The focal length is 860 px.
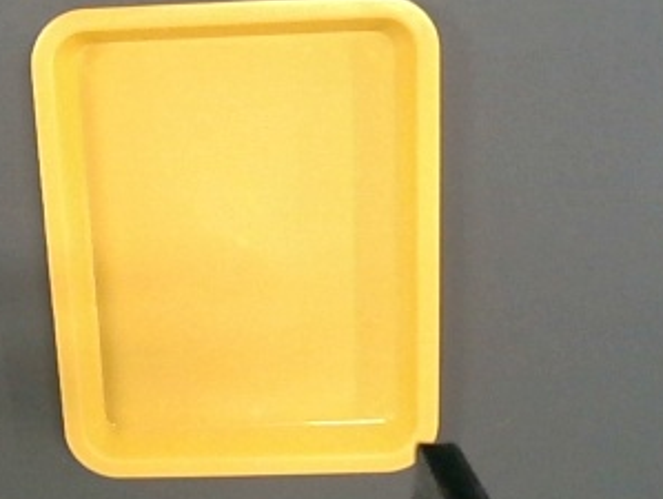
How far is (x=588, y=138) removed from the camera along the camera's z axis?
61.4cm

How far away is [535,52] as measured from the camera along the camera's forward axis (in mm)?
593

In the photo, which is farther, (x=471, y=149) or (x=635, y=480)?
(x=635, y=480)

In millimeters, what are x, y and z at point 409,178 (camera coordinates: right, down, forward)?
(51, -49, 595)

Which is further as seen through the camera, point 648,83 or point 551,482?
point 551,482

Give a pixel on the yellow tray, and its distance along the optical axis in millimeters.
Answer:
(242,238), 608 millimeters

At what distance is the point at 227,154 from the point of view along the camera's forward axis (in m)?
0.590

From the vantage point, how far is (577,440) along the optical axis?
0.678 metres

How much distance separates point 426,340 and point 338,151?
145 millimetres

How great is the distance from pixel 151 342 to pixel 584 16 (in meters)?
0.375

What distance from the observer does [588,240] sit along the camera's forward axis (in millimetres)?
634

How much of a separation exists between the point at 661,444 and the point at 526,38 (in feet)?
1.043

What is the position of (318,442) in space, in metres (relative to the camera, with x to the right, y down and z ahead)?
(-0.012, 0.140, 0.647)

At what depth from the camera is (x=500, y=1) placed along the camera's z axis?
581 millimetres

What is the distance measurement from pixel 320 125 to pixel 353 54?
0.053 m

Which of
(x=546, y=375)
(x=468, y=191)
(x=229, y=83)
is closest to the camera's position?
(x=229, y=83)

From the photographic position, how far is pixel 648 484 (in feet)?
2.274

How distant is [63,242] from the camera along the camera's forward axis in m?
0.571
